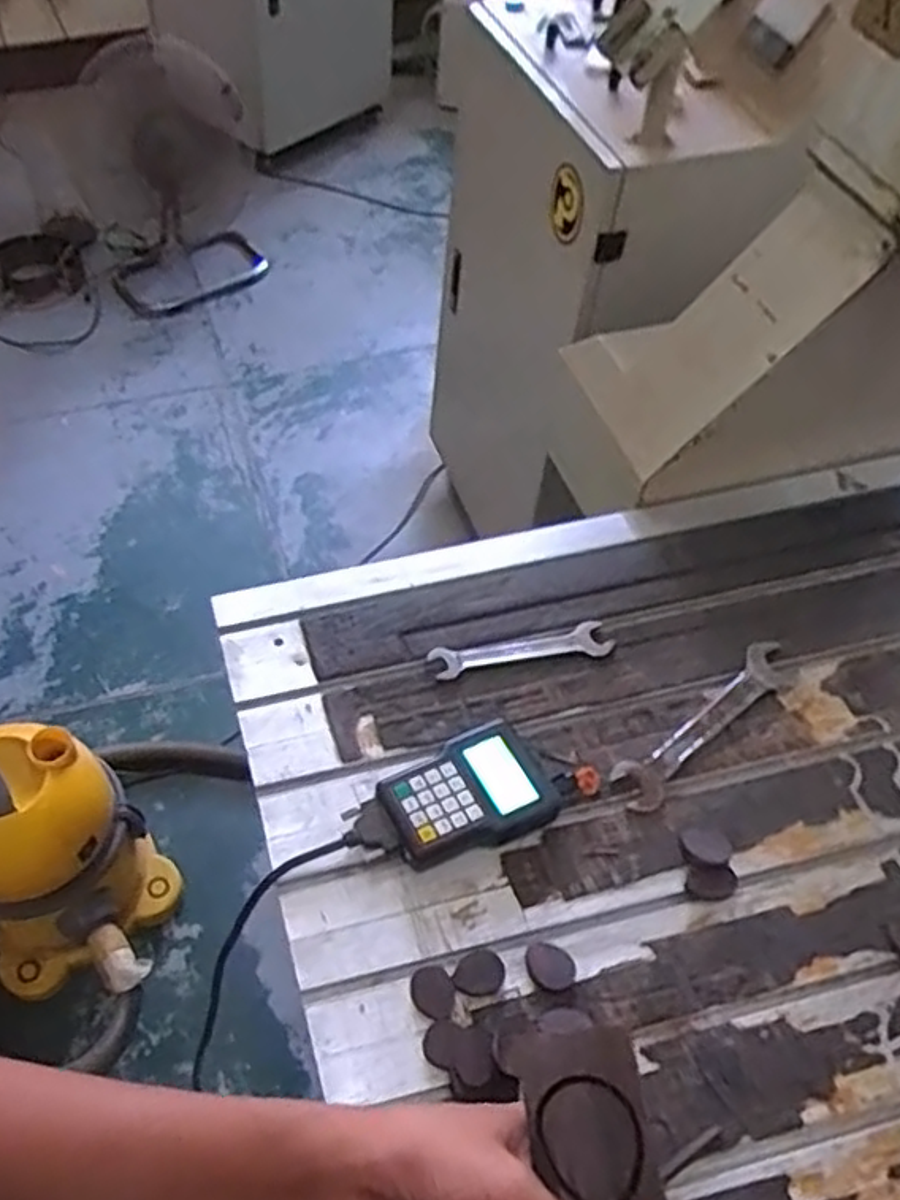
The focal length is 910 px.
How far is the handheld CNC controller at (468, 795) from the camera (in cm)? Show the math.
Opposite edges: (393, 832), (541, 761)
Physical size across the view ≈ 15.2 cm
Size in pixels = √((541 − 393)² + (832 − 761)²) = 164 px
Depth = focal length × physical size / size in pixels = 910 × 15.2 / 164 = 84.3 cm
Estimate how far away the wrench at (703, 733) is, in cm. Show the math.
Opposite edges: (611, 794), (780, 646)
Physical size across the view ≈ 22.0 cm
Size in pixels = √((780 − 611)² + (794 − 646)²) = 225 px
Depth = focal length × physical size / size in pixels = 910 × 22.0 / 225 = 89.0 cm
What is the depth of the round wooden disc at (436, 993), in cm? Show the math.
Opposite edges: (433, 964), (433, 1021)
Physical size across the view ≈ 4.7 cm
Size in pixels = 1021 − 964 = 57 px
Depth = focal length × physical size / size in pixels = 910 × 4.7 / 57 = 75.0 cm
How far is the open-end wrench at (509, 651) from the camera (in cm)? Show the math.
Opposite edges: (428, 664), (609, 639)
Physical size across the view ≈ 19.0 cm
Size in pixels = √((609 − 428)² + (664 − 639)²) = 183 px
Depth = focal length × physical size / size in pixels = 910 × 19.0 / 183 = 94.5 cm
